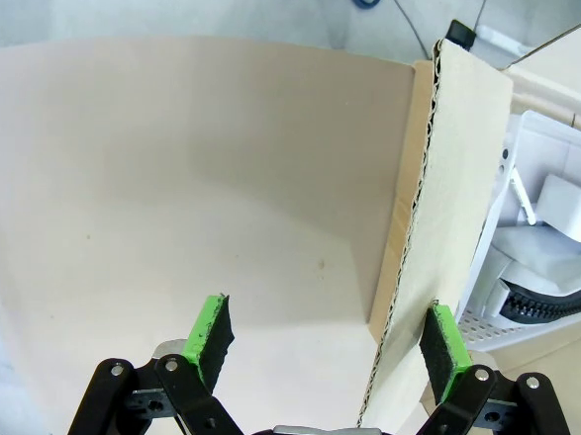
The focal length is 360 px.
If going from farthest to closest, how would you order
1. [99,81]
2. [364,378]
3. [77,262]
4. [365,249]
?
[364,378]
[365,249]
[77,262]
[99,81]

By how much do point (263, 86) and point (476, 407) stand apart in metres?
0.22

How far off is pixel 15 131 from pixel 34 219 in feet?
0.23

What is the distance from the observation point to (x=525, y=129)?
28.9 centimetres

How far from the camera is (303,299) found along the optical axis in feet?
1.03

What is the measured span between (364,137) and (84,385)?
361 mm

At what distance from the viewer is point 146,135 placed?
0.23 m

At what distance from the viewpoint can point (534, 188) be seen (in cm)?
32.2

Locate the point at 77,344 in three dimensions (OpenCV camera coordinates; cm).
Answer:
(-20.1, 11.9, 28.2)

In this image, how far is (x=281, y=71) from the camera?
0.23 metres

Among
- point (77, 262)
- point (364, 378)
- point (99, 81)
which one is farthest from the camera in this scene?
point (364, 378)

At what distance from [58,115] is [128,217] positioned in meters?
0.09

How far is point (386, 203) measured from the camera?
0.29 metres

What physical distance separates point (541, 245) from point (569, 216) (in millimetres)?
51

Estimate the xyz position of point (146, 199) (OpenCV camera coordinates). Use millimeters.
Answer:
(-104, -13, 247)

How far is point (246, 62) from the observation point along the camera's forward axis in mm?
225

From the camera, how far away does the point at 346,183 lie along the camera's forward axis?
277 mm

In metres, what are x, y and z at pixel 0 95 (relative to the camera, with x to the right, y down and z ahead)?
(-0.211, -0.089, 0.188)

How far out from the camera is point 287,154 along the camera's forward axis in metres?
0.26

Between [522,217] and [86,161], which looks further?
[522,217]

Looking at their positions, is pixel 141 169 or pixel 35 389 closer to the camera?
pixel 141 169

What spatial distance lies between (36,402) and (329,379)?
0.35m

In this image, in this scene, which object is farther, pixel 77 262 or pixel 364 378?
pixel 364 378
